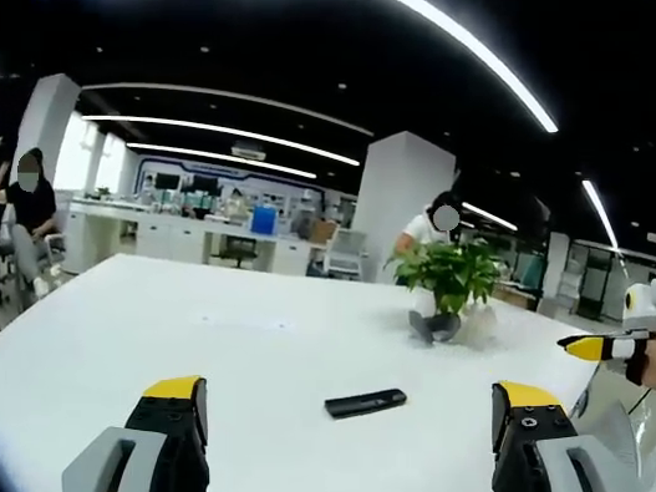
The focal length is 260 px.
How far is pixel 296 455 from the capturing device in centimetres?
24.8

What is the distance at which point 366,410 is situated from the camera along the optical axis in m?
0.35

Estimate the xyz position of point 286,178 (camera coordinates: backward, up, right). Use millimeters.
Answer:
(-5461, 1429, -892)

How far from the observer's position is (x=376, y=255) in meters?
3.18

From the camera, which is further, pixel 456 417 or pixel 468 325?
pixel 468 325

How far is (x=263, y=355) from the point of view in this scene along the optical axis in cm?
48.4

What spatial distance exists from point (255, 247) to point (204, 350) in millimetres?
3221

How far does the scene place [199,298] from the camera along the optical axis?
702 millimetres

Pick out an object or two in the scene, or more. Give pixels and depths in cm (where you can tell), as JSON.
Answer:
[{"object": "black remote control", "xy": [366, 402], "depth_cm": 36.5}, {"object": "green potted plant", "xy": [448, 277], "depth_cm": 73.2}, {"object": "large white table", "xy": [128, 318]}]

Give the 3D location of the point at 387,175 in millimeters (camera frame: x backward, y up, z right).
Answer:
(-3269, 924, 763)

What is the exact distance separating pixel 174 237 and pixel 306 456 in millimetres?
2539

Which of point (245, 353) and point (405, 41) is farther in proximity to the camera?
point (405, 41)

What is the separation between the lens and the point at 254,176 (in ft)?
17.21

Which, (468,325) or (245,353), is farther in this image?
(468,325)

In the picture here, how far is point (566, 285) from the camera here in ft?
11.48

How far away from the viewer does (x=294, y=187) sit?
18.276 feet

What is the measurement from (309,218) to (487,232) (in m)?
3.39

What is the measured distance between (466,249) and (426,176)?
8.540ft
